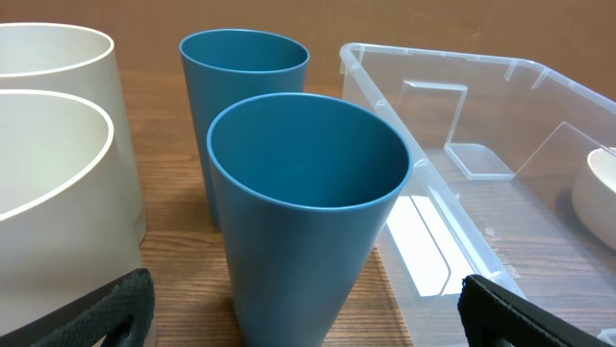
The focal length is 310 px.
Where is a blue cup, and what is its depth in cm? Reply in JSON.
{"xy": [311, 160], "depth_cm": 19.9}
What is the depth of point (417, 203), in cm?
20.7
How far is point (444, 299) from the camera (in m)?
0.192
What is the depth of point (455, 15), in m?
0.551
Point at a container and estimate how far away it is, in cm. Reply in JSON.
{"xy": [503, 124], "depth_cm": 44.5}
